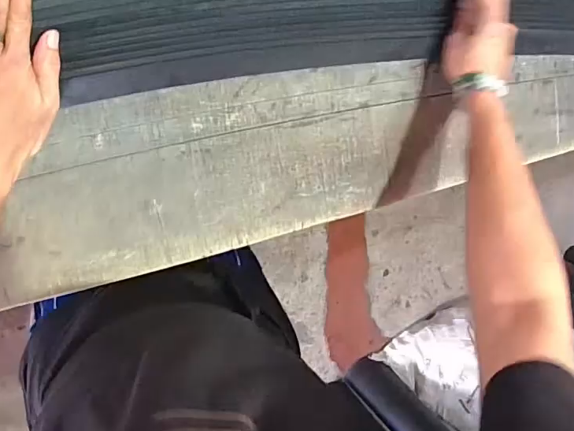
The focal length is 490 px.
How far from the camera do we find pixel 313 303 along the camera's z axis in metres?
1.583

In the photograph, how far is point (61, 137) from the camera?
0.402 meters

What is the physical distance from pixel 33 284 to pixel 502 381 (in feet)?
1.380

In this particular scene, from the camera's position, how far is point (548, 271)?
361mm

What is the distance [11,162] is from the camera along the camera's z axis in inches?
13.35

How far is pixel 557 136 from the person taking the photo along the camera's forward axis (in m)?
0.661

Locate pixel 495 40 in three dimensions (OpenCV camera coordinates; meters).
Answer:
(0.246, -0.199, 0.498)

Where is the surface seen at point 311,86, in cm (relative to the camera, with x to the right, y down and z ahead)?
(2.6, -13.1, 48.4)

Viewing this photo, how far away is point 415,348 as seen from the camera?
1.696 meters

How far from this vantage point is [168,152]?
0.447 metres

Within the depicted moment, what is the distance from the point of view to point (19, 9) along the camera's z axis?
1.093ft

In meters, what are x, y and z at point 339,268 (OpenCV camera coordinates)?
(0.178, 0.176, 1.614)

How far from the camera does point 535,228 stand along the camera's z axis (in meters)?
0.384

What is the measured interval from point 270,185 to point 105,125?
177 mm

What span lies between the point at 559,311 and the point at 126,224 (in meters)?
0.395

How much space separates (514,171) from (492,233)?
2.61 inches
